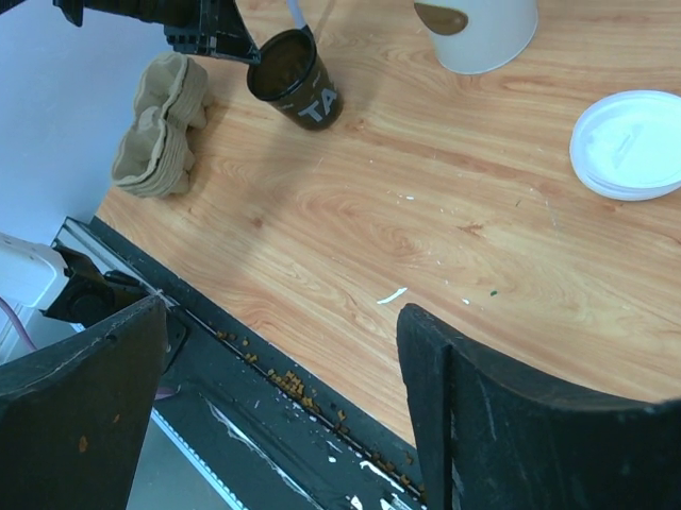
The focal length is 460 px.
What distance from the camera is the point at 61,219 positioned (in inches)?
30.60

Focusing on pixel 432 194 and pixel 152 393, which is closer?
pixel 152 393

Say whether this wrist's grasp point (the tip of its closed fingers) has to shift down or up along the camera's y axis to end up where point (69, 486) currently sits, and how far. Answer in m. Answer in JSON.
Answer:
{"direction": "down", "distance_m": 0.027}

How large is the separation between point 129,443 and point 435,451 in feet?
0.25

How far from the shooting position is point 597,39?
45.4 centimetres

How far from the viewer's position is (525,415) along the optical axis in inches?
2.59

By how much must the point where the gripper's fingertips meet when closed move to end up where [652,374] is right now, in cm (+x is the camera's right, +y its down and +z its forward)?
(24.8, 7.1, 20.8)

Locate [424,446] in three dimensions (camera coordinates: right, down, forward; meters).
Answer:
(0.021, 0.048, 0.117)

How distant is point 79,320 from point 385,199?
378mm

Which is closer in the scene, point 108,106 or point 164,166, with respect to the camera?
point 164,166

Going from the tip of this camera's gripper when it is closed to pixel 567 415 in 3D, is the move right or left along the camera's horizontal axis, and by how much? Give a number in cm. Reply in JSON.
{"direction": "right", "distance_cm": 4.6}

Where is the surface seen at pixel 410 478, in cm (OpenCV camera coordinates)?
(6.2, 20.2, 41.8)

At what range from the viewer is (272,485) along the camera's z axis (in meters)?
0.46

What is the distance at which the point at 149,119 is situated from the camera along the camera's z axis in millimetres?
618

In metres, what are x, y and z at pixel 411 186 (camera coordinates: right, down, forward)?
(0.074, -0.073, 0.494)

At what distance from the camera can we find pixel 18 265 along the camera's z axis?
1.418 feet

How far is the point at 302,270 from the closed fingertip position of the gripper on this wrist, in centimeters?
37.6

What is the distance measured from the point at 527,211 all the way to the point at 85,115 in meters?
0.71

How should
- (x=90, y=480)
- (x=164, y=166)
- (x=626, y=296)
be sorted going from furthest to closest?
(x=164, y=166)
(x=626, y=296)
(x=90, y=480)

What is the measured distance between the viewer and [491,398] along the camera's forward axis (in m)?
0.08

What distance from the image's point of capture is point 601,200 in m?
0.41

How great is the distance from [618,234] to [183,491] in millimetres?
506

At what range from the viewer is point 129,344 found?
11.2 cm

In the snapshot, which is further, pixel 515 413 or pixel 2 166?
pixel 2 166

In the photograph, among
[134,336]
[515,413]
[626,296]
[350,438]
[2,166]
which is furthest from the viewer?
[2,166]

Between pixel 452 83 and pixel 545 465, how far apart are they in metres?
0.51

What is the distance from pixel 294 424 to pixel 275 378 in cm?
6.2
